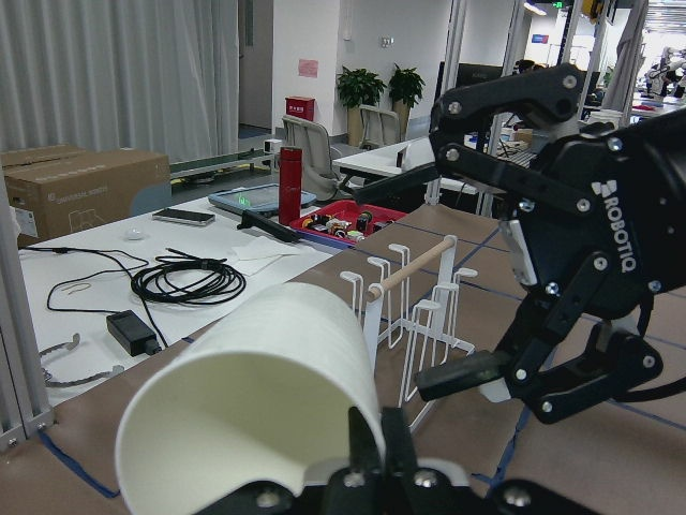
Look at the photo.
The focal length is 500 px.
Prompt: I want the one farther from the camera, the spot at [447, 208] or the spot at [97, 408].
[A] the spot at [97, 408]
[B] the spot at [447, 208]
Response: [B] the spot at [447, 208]

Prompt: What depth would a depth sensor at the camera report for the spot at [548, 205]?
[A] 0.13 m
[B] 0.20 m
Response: [B] 0.20 m

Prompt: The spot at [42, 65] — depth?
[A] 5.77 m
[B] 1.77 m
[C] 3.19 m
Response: [C] 3.19 m

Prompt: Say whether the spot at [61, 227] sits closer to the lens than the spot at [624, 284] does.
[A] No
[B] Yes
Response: [A] No

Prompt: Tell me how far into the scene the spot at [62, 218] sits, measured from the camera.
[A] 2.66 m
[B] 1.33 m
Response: [A] 2.66 m

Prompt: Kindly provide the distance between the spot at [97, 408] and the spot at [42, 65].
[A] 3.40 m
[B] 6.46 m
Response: [A] 3.40 m

